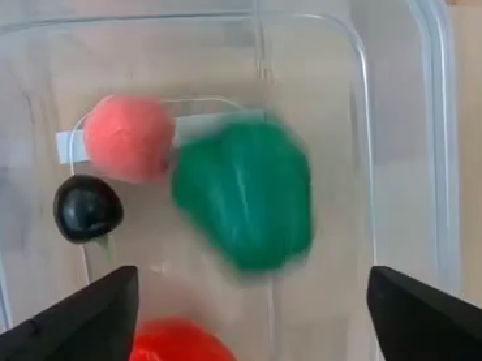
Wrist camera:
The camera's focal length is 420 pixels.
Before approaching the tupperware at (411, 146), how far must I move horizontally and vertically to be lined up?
0.081 meters to the right, 0.017 meters up.
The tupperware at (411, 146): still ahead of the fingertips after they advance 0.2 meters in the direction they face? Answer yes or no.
No.
